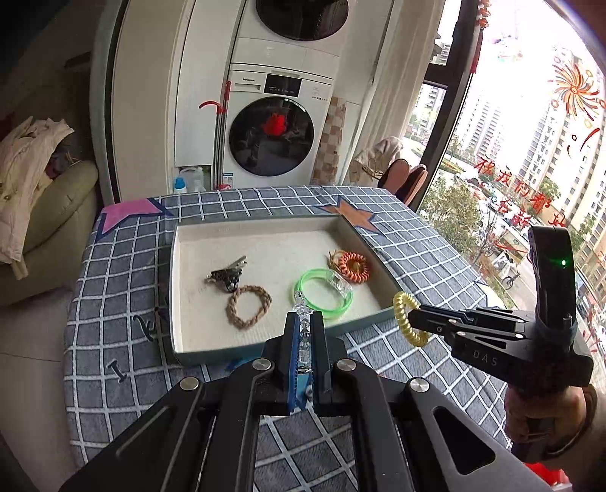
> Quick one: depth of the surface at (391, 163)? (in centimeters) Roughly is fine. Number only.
107
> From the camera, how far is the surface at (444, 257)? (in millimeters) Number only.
474
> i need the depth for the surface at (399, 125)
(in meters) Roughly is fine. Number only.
1.10
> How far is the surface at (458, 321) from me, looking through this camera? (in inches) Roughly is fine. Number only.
7
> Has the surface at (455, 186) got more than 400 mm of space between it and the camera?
yep
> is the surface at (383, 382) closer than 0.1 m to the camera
yep
